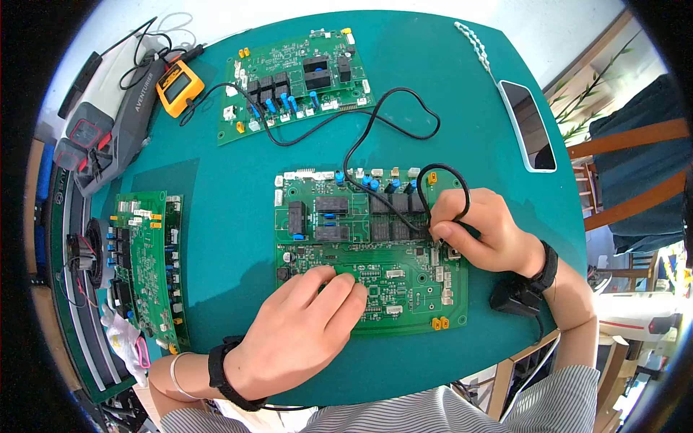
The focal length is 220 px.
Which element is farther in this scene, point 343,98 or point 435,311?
point 343,98

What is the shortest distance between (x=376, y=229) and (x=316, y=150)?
4.32 inches

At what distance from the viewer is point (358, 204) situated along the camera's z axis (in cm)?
21.6

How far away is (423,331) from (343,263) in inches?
4.49

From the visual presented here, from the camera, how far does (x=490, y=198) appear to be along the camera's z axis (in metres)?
0.16

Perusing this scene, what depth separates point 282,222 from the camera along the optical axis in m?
0.21

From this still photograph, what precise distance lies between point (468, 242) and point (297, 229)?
0.477 feet

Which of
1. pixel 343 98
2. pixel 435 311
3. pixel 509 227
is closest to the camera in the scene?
pixel 509 227

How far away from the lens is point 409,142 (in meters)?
0.24

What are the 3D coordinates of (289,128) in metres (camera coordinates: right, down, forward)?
(-0.085, -0.105, 0.232)

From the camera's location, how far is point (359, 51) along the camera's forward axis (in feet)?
0.82

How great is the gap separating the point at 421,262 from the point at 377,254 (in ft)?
0.15

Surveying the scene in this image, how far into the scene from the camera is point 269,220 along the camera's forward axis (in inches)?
8.62

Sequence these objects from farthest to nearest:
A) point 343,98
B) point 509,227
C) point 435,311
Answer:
point 343,98
point 435,311
point 509,227

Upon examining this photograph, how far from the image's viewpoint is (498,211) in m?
0.15

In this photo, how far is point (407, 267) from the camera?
8.54 inches

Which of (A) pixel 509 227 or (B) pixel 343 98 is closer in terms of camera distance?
(A) pixel 509 227

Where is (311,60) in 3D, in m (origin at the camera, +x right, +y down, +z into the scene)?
(-0.060, -0.189, 0.209)

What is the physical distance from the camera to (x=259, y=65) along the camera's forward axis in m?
0.23

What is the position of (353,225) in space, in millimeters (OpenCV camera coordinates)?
(-8, 5, 213)

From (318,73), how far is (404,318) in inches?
11.10

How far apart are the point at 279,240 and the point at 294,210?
4.1cm
